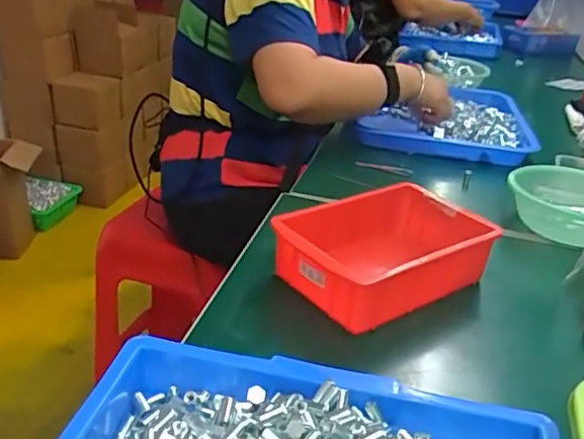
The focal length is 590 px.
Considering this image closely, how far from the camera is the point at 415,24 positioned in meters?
1.919

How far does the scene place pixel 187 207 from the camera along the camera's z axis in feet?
3.531

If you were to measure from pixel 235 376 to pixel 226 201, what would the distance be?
2.054 ft

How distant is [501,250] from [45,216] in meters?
2.048

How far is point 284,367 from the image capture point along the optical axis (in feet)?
1.305

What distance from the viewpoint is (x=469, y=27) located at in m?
1.925

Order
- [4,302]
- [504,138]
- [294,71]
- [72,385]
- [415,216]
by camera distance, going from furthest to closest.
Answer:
[4,302], [72,385], [504,138], [294,71], [415,216]

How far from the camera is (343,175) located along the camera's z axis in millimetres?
838

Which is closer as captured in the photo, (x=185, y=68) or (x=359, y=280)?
(x=359, y=280)

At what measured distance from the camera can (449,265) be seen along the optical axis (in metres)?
0.529

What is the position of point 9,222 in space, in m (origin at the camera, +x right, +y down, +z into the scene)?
(-0.967, 0.011, 2.052)

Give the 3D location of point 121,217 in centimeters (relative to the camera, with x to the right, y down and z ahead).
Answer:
(-34.2, -0.2, 120.1)

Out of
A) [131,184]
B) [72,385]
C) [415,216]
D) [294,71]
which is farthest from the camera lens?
[131,184]

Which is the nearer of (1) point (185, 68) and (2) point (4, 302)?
(1) point (185, 68)

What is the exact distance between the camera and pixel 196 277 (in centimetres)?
113.4

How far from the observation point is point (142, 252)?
3.870 ft

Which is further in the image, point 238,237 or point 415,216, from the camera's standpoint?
point 238,237

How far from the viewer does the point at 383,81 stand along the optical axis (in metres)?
0.885

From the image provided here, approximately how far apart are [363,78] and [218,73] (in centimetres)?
27.1

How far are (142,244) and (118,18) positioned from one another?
5.729 feet

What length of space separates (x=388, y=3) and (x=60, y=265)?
54.88 inches

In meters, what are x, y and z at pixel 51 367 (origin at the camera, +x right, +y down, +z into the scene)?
(-0.692, 0.427, 1.691)

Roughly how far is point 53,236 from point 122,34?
0.917 metres
